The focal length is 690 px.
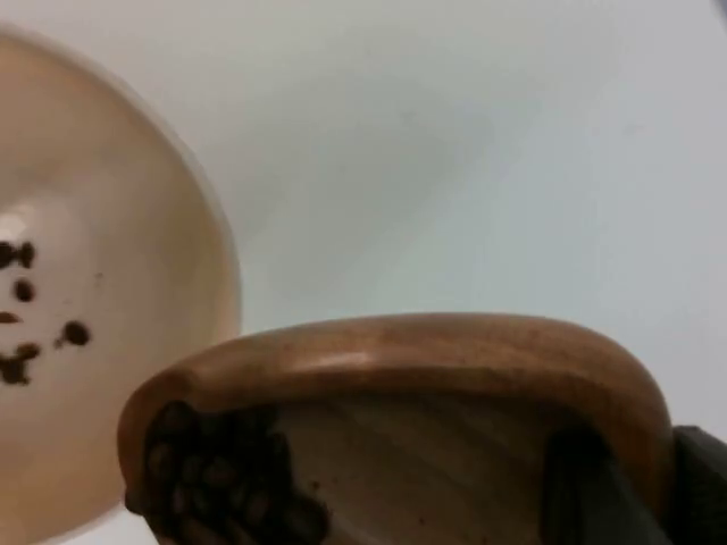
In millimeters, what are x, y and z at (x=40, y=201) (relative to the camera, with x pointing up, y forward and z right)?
(40, 311, -143)

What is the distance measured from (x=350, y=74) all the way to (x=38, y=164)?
156 millimetres

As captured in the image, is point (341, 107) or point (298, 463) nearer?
point (298, 463)

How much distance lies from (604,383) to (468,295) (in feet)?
0.909

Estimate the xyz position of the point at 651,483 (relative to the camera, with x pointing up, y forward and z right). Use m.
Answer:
(-0.031, 0.112, 0.046)

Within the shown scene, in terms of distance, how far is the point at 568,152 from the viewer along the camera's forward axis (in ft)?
1.321

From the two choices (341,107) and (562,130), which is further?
(562,130)

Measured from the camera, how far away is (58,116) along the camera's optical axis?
311 millimetres

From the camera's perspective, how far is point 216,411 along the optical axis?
117 mm

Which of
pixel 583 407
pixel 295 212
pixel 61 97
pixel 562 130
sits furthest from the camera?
pixel 562 130

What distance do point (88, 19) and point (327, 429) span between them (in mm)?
272

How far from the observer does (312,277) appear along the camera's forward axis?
0.353 m

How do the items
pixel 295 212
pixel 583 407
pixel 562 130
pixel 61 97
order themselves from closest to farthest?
pixel 583 407, pixel 61 97, pixel 295 212, pixel 562 130

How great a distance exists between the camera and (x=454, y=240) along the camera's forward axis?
0.379m

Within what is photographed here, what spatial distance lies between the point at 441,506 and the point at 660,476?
0.123 feet

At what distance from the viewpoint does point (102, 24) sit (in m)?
0.318

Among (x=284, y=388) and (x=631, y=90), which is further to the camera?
(x=631, y=90)

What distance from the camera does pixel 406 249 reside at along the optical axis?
0.369m

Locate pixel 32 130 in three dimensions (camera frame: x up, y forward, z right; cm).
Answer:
(7.2, 30.8, -14.5)

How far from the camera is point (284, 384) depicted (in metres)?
0.112

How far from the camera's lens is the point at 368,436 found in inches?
4.75

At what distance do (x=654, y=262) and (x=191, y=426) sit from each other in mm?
368

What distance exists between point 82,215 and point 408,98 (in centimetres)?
17.5
